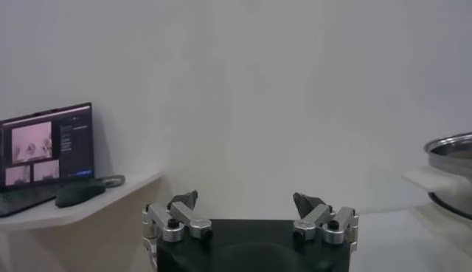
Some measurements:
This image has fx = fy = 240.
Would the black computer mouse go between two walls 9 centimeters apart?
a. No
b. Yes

b. Yes

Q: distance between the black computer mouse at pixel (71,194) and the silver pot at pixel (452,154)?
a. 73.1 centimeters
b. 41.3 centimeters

a. 73.1 centimeters

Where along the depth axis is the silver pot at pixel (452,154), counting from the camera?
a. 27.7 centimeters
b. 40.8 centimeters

b. 40.8 centimeters

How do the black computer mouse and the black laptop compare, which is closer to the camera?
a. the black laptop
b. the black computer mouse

b. the black computer mouse

